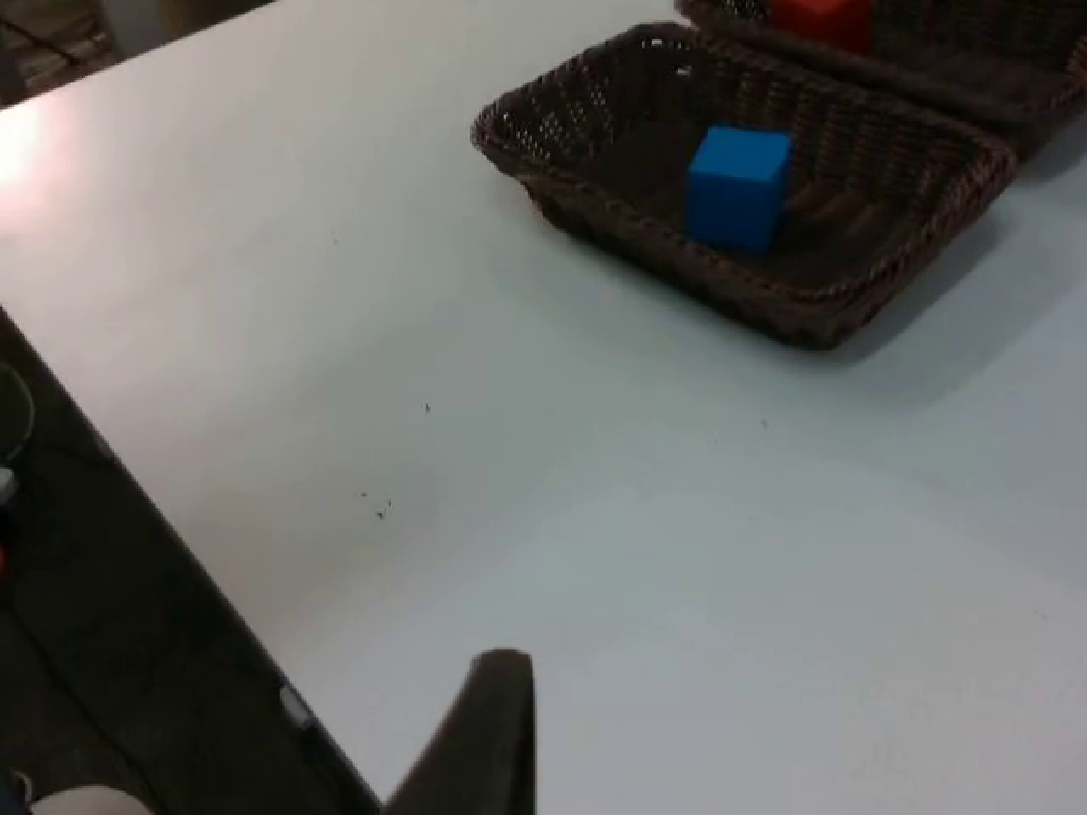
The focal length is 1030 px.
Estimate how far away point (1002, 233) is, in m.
0.636
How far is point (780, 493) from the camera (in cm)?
51.1
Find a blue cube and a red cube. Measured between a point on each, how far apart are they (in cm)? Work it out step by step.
Blue cube: at (737, 174), depth ≈ 59.4 cm
Red cube: at (839, 24), depth ≈ 72.6 cm
Difference across the image ≈ 16.6 cm
Depth difference = 72.6 - 59.4 = 13.2 cm
Straight-line distance = √(difference across the image² + depth difference²) = √(16.6² + 13.2²) = 21.2 cm
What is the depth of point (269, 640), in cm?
47.7
